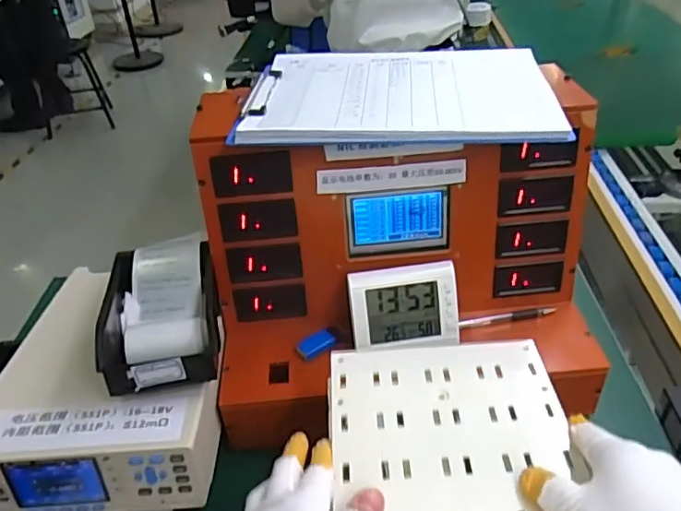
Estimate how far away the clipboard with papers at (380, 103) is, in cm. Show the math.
Endpoints: (226, 138), (574, 134)
Actual size ≈ 36.1 cm
Size in the image = √((574 - 226)² + (138 - 134)²) = 348 px
Focal length ≈ 570 px
Depth = focal length × actual size / size in the image = 570 × 36.1 / 348 = 59.1 cm
